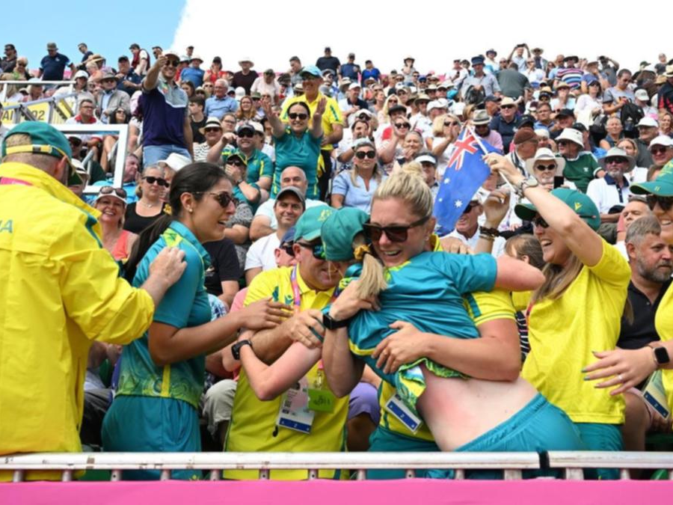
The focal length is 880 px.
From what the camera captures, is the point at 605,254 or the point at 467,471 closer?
the point at 467,471

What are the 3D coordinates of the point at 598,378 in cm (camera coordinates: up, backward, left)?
(-44, -306, -92)

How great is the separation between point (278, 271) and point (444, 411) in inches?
63.5

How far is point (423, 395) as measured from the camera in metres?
3.23

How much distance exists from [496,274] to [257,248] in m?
4.66

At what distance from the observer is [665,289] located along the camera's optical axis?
5146 mm

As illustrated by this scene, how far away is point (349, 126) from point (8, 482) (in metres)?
14.7

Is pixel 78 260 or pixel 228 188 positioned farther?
pixel 228 188

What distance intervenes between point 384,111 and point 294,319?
41.3ft

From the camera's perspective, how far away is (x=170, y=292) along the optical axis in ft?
12.4

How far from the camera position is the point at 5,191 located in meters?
3.29

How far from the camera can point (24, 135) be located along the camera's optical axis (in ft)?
12.2

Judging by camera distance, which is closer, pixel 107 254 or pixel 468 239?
pixel 107 254

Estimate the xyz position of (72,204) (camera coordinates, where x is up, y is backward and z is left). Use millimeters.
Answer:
(194, -3565, 1074)

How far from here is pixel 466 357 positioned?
3103 mm

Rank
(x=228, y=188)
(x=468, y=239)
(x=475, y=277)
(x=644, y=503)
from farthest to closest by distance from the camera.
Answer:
(x=468, y=239), (x=228, y=188), (x=475, y=277), (x=644, y=503)

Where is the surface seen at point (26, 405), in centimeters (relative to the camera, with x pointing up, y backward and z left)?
(-53, -302, 107)

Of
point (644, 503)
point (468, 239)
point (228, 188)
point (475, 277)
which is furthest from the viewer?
point (468, 239)

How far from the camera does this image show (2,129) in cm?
936

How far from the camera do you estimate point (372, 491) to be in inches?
109

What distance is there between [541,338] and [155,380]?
1.76m

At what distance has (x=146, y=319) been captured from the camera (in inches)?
131

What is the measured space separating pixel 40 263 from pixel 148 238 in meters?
1.05
